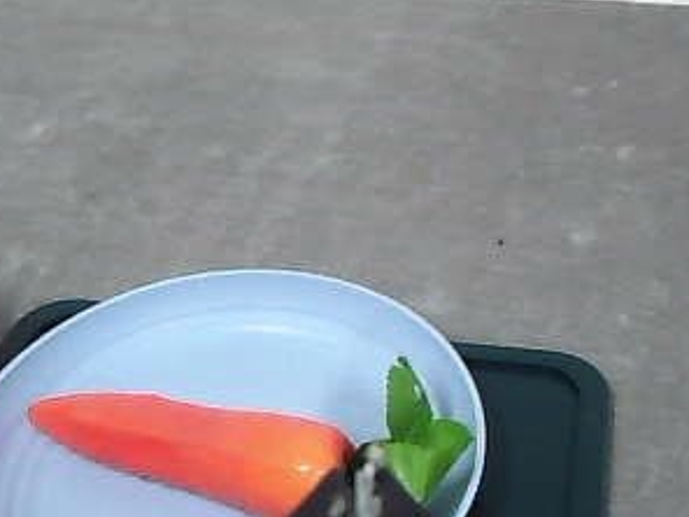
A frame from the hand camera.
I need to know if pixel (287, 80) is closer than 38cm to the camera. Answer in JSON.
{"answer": false}
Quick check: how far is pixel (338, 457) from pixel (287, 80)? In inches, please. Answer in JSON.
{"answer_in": 14.4}
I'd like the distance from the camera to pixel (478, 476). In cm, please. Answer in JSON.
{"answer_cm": 37.0}
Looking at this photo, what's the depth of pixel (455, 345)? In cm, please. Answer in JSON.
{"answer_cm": 46.3}
